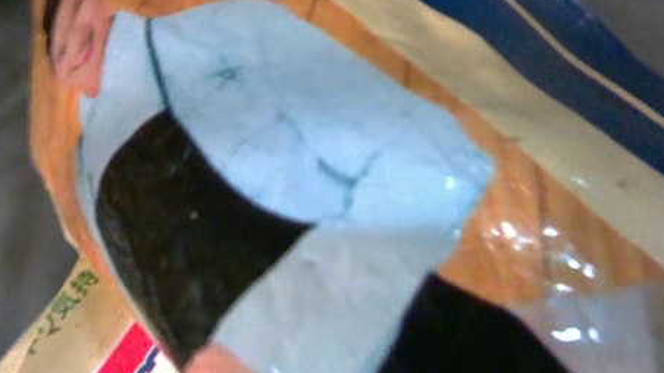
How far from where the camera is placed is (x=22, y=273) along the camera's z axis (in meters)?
0.162

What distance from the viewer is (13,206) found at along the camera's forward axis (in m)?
0.159

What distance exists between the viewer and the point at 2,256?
0.160 meters

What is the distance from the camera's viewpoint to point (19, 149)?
158mm

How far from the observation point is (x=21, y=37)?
0.491 ft

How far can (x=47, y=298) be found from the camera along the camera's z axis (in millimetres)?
164

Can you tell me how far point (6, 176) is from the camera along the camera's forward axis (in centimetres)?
15.8

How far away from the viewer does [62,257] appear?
6.45 inches
